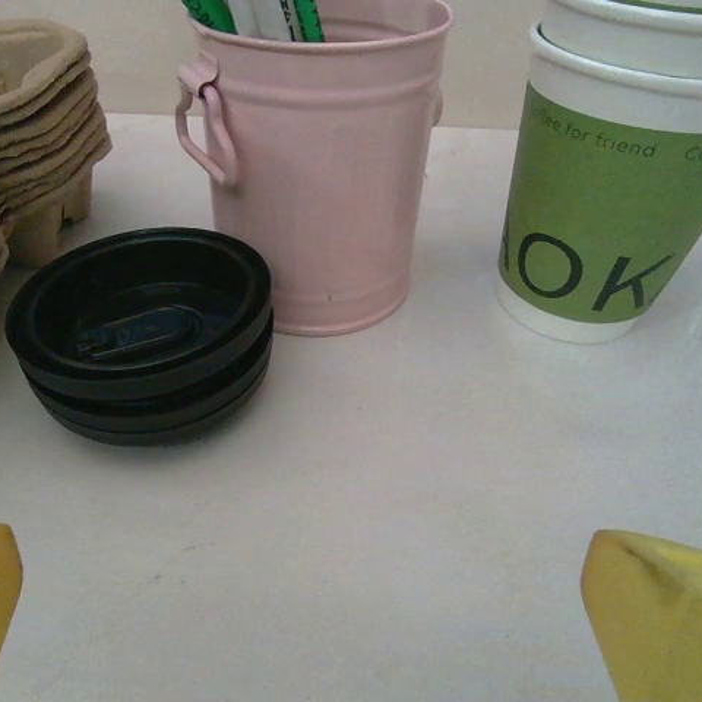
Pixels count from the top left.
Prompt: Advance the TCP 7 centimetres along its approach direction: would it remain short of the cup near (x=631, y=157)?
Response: yes

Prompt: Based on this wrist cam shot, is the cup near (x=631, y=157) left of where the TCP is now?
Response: no

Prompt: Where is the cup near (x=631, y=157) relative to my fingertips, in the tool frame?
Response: right by 10.4 centimetres, then up by 4.6 centimetres, then forward by 12.2 centimetres

